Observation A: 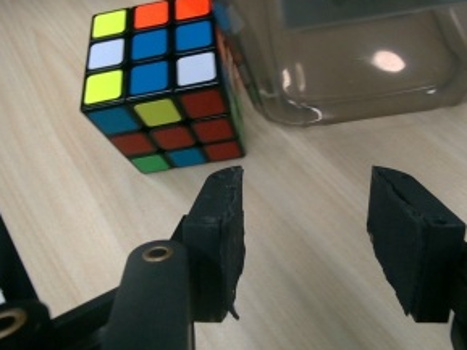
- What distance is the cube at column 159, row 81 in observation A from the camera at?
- 13.8 cm
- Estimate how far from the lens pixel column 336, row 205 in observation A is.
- 15.9 cm
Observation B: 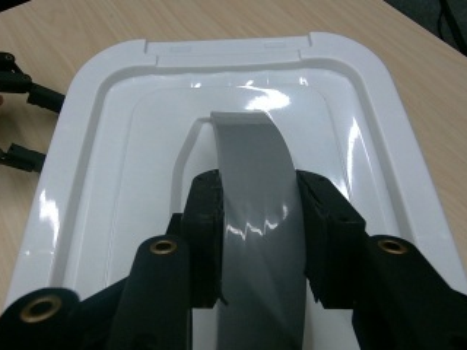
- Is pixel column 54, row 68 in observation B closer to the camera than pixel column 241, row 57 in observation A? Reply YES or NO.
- NO
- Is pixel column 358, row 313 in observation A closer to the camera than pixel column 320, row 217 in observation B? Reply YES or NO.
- NO
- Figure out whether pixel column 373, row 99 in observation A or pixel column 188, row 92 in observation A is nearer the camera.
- pixel column 188, row 92 in observation A
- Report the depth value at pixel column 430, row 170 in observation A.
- 15.6 cm
